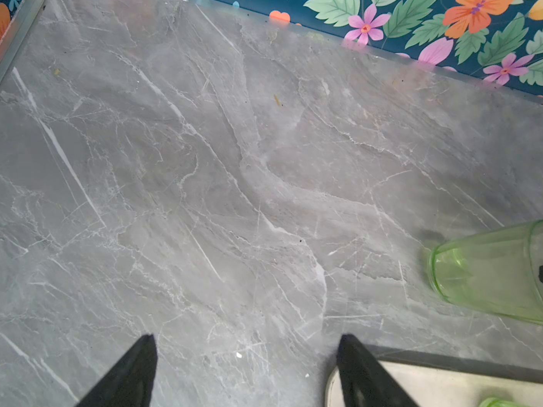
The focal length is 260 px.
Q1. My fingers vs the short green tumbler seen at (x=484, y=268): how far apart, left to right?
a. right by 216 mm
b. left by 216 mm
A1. a. right by 216 mm

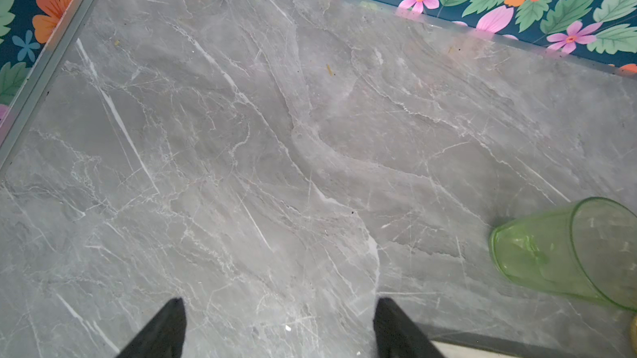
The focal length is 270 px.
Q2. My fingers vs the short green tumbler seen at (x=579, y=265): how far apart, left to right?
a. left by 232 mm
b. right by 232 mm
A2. b. right by 232 mm

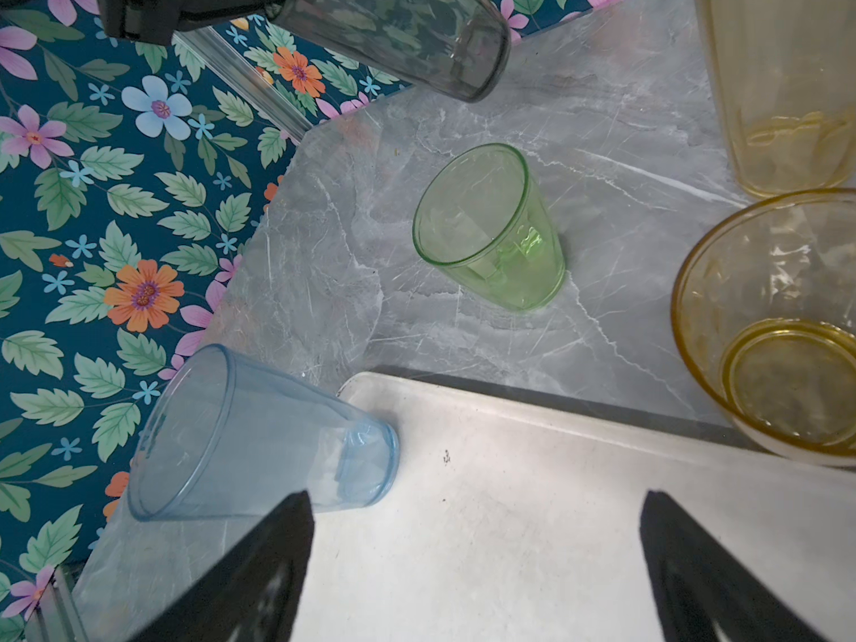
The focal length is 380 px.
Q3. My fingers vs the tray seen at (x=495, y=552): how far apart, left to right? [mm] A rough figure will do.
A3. right by 15 mm

